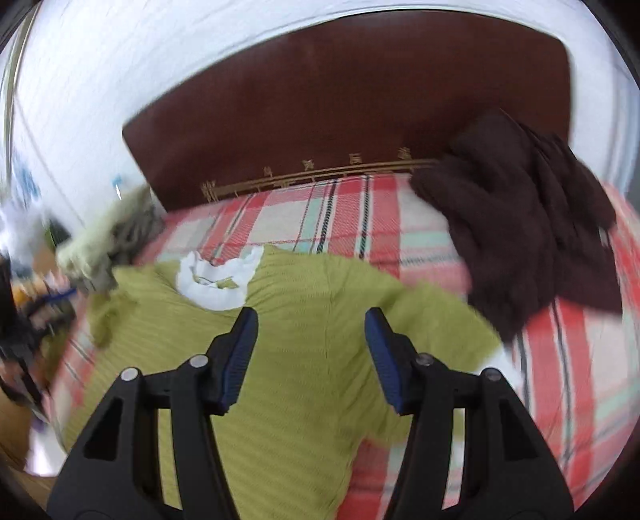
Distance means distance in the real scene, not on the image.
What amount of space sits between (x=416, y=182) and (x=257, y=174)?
0.253 meters

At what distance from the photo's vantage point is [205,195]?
0.462m

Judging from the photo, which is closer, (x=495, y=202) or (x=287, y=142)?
(x=495, y=202)

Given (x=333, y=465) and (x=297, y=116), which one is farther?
(x=297, y=116)

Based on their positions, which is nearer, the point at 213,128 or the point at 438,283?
the point at 438,283

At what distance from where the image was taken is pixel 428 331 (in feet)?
0.520

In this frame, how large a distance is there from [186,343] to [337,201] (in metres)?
0.258

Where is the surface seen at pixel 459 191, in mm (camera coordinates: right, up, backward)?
(152, 66, -215)

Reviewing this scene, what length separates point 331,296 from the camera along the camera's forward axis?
0.709 ft

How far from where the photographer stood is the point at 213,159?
0.390 m

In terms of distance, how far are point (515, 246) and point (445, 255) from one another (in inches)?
3.01

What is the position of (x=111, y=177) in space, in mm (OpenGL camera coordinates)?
(-581, 228, -522)

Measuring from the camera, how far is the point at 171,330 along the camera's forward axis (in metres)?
0.243

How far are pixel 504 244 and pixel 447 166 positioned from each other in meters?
0.131

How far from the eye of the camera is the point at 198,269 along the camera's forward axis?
11.93 inches

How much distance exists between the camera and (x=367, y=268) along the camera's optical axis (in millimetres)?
227

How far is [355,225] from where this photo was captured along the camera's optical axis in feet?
0.946
